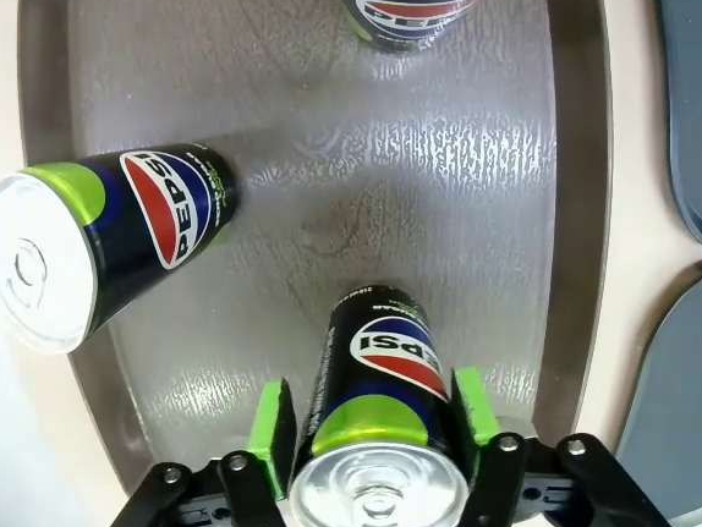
whats closer to the camera the spot at pixel (181, 212) or the spot at pixel (71, 149) The spot at pixel (181, 212) is nearer.
Does the spot at pixel (206, 352) or the spot at pixel (385, 14) sit farther from the camera? The spot at pixel (206, 352) is deeper.
What's the camera's distance to the spot at pixel (434, 121) in cm? It's 19.4 centimeters away.
Who's farther from the camera here, the spot at pixel (535, 72) or the spot at pixel (257, 251)? I'd go with the spot at pixel (257, 251).
Taking depth into account, what's the distance between the spot at pixel (71, 149) and the spot at pixel (181, 212) in cm? They're about 11.9 centimeters apart.
Could you tell me how far apart the spot at pixel (434, 121) and the spot at pixel (385, 14) really are in cm? That's roughly 8.0 centimeters.
